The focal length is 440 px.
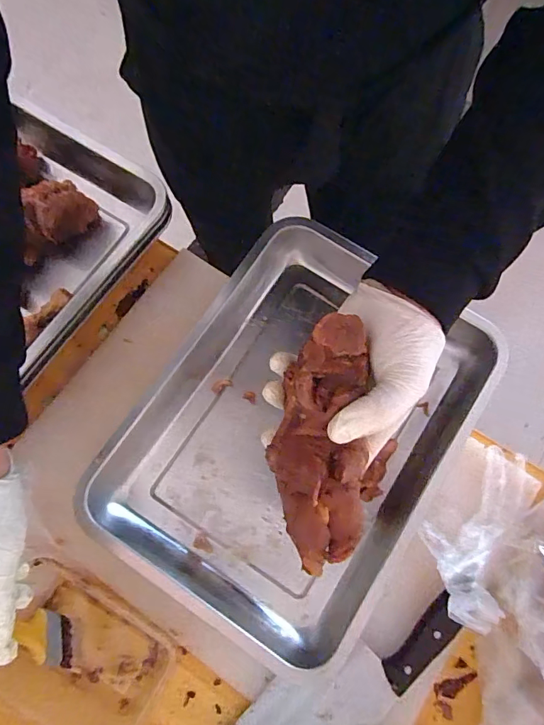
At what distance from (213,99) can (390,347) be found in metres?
0.35

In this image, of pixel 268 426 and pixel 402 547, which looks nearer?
pixel 402 547

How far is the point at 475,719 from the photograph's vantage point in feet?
1.33

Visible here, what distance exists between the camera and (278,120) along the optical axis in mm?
474

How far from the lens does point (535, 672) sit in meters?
0.39

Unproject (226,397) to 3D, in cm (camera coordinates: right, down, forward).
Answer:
(-5.0, 3.9, 48.6)

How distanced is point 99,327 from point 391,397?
15.43 inches

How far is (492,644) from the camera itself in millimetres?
410

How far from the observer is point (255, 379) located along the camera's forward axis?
0.49 metres

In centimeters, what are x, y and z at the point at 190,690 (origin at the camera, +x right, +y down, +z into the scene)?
(-8.1, 32.7, 42.8)

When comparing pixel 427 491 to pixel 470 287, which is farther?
pixel 427 491

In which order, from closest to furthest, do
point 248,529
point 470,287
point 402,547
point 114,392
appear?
point 470,287 → point 402,547 → point 248,529 → point 114,392

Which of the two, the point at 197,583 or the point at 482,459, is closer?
the point at 197,583

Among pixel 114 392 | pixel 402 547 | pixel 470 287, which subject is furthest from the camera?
pixel 114 392

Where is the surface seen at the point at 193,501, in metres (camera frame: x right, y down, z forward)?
(-0.082, 0.146, 0.455)

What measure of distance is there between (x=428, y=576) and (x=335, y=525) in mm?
211

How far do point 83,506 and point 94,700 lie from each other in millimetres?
193

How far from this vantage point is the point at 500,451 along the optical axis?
1.517ft

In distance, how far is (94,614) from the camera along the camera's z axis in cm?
45.2

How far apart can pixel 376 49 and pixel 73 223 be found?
0.37m

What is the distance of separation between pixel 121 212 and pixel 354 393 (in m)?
0.41

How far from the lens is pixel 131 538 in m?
0.42

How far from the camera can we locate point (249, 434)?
0.47 m
